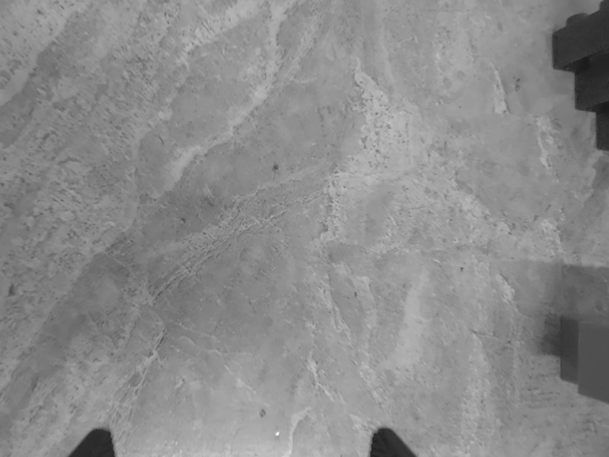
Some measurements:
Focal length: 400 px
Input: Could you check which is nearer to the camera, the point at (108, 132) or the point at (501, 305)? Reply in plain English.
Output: Of the point at (108, 132) and the point at (501, 305), the one in front from the camera's view is the point at (108, 132).
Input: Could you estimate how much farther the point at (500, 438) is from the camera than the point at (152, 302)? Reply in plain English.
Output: Compared with the point at (152, 302), the point at (500, 438) is farther from the lens by 69 mm.
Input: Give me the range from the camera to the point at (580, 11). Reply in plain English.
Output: From the viewpoint of this photo, the point at (580, 11) is 250 mm away.
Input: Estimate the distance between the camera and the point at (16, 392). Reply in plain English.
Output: The image puts the point at (16, 392) at a depth of 128 mm.
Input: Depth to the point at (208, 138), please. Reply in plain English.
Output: From where the picture was taken, the point at (208, 138) is about 158 mm away.
